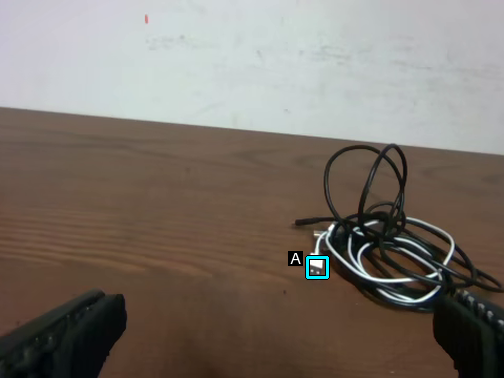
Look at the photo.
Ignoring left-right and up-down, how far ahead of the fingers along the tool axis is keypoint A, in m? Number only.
0.192
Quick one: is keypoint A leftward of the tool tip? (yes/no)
no
